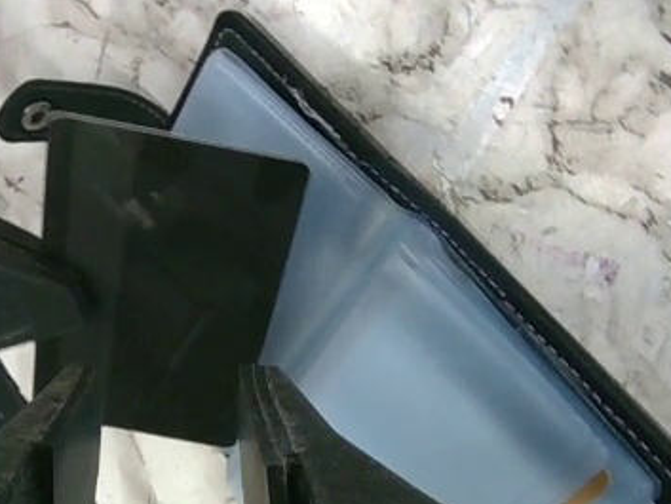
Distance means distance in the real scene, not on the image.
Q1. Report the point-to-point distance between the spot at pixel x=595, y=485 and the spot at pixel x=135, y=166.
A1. 11 cm

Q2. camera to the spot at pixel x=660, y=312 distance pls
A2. 16 cm

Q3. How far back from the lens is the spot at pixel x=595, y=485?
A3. 16 cm

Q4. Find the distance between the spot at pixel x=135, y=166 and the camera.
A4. 17 cm

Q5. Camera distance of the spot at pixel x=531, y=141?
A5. 17 cm

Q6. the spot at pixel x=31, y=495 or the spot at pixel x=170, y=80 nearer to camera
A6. The spot at pixel x=31, y=495

